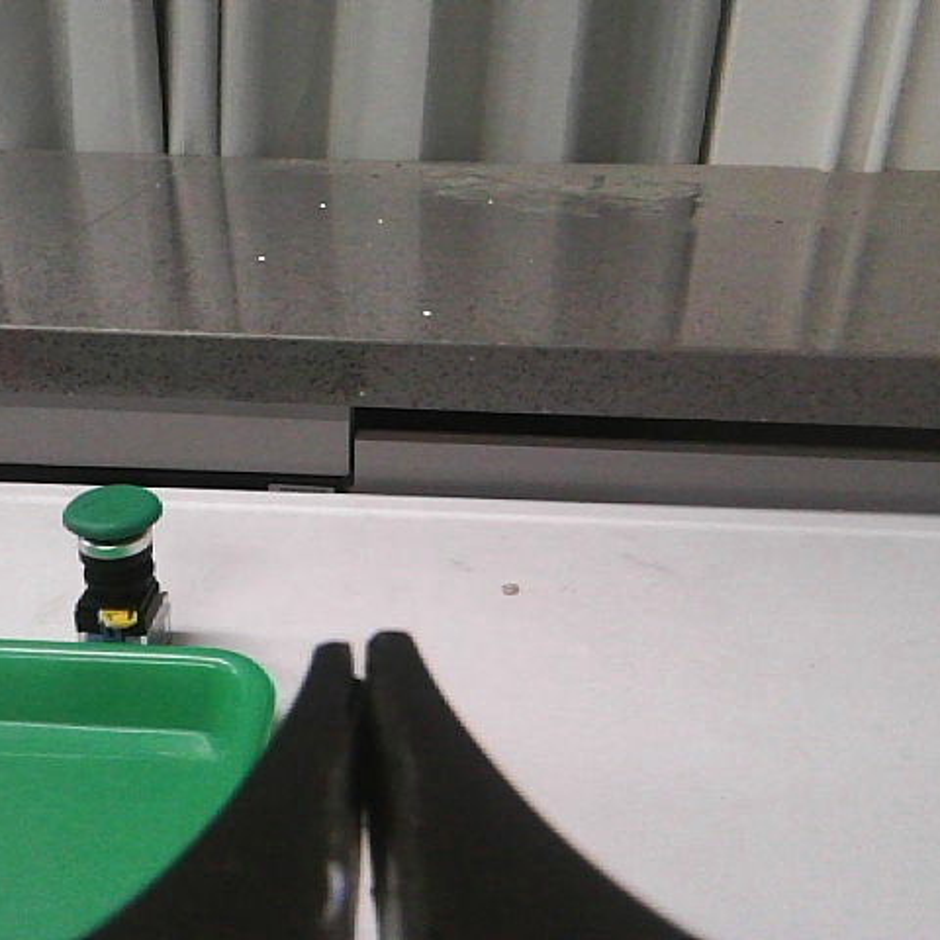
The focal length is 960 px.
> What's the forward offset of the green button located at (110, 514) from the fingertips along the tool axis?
25.0cm ahead.
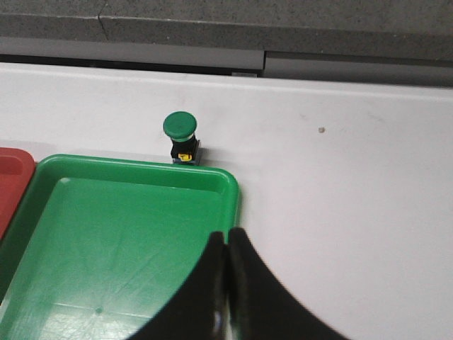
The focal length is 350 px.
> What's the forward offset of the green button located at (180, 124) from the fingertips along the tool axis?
27.9cm ahead.
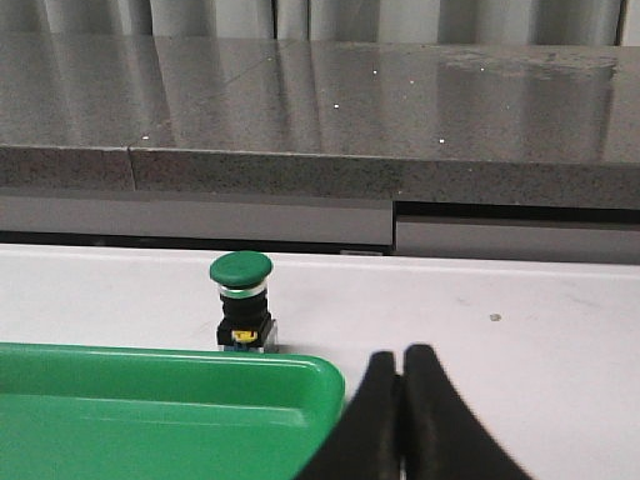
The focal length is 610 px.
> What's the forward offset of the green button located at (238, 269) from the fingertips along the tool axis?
24.9cm ahead.
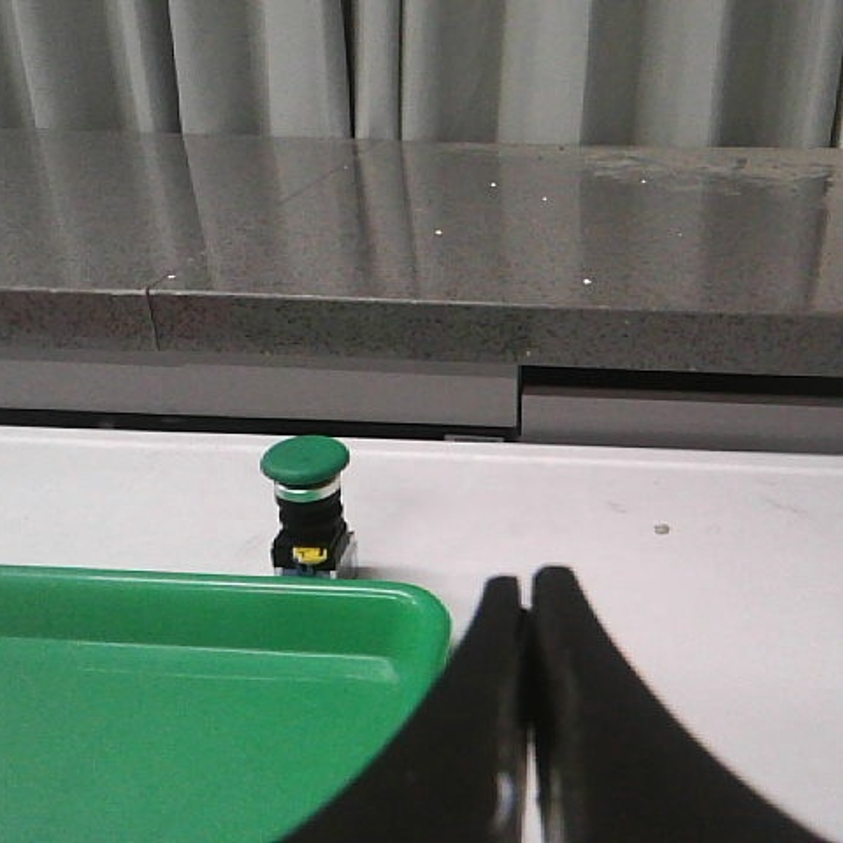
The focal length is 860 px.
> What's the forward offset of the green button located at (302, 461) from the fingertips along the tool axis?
24.9cm ahead.
